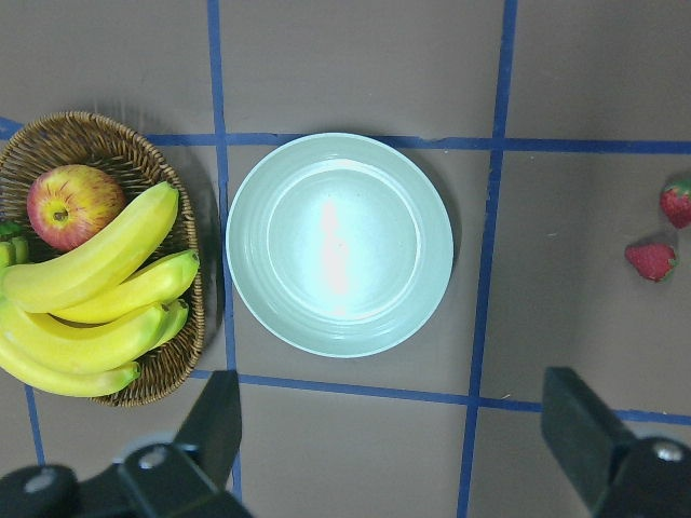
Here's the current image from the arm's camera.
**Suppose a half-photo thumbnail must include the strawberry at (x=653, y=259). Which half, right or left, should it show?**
Right

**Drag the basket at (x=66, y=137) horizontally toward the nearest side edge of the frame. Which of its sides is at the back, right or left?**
Right

